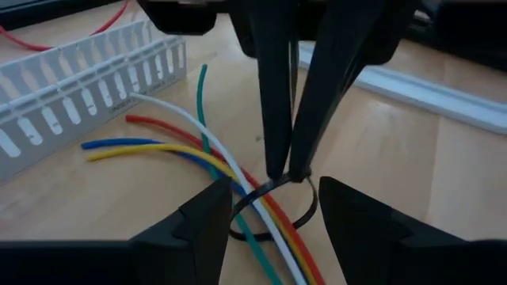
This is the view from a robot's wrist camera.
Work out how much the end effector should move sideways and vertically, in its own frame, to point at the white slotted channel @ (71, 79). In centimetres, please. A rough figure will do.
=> 14 centimetres left; 4 centimetres up.
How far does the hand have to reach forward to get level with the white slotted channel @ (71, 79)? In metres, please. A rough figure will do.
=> 0.09 metres.
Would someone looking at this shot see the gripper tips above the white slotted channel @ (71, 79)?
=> No.
